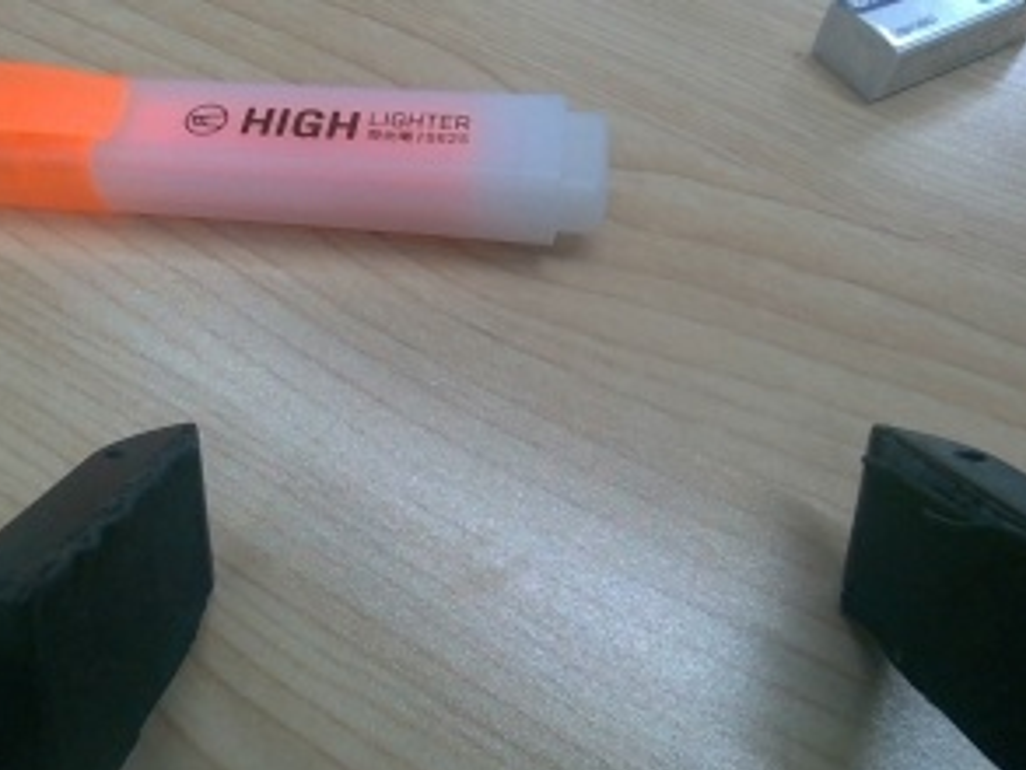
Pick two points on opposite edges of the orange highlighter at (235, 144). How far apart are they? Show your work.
Actual size ≈ 2.2 cm
Opposite edges: (231, 218), (239, 85)
Size in the image = √((239 - 231)² + (218 - 85)²) = 133 px
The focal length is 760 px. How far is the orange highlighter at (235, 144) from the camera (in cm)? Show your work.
Distance from the camera = focal length · actual size / size in the image = 760 · 2.2 / 133 = 12.6 cm
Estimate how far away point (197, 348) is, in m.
0.118
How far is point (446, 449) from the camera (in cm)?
10.9
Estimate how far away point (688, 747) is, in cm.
9.1
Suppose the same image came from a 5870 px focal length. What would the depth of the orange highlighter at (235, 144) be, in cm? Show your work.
Distance from the camera = focal length · actual size / size in the image = 5870 · 2.2 / 133 = 97.1 cm
